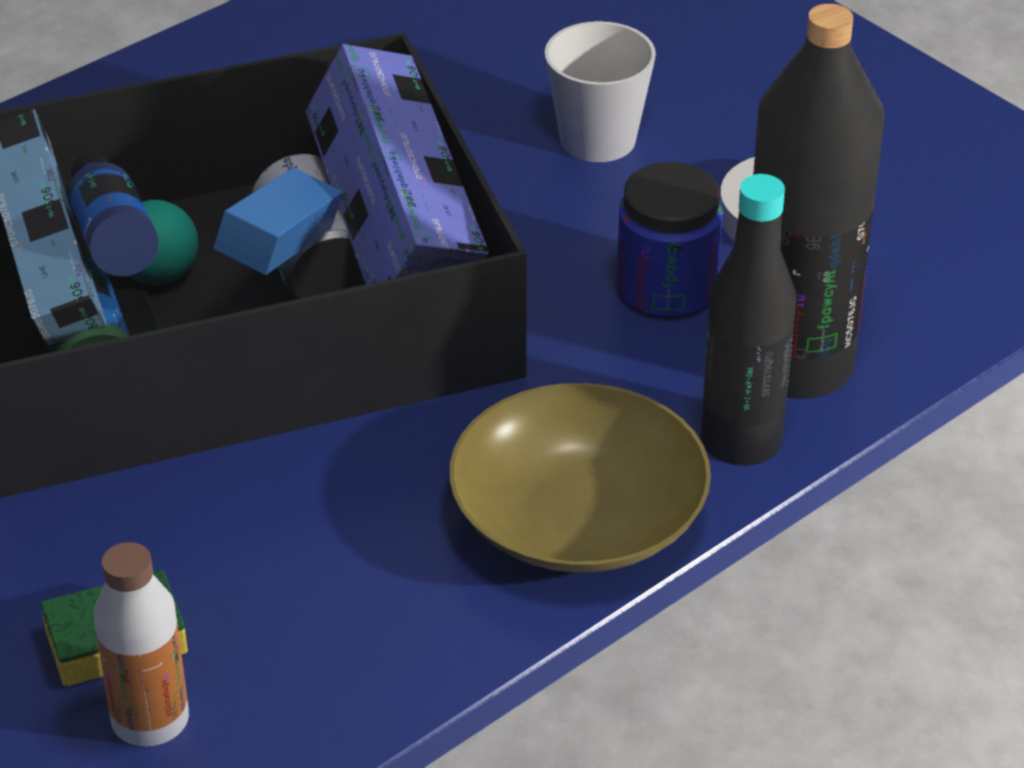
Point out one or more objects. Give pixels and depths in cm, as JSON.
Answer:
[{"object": "cup", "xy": [599, 87], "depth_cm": 201.7}, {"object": "bottle", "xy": [823, 193], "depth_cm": 173.6}]

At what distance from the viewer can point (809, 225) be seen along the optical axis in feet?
5.761

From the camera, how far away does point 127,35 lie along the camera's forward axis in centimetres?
355.5

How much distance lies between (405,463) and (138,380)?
0.666 feet

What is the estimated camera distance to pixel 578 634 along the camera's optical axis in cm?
169.0

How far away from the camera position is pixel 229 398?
179.9 centimetres

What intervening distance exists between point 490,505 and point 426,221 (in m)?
0.219

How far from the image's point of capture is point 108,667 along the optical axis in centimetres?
157.7

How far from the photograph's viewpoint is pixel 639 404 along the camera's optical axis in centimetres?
180.6

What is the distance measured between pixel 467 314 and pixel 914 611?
3.489 feet

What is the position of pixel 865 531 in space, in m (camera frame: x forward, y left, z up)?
(2.818, -0.399, -0.167)

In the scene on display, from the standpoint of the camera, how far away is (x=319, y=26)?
2.234 m

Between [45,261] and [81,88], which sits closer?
[45,261]

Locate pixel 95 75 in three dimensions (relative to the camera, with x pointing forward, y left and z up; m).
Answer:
(2.178, 0.364, 0.269)

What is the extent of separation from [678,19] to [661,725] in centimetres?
77.6

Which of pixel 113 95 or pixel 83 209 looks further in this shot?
pixel 113 95

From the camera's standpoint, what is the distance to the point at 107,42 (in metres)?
3.542

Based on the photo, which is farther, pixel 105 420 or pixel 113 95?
pixel 113 95
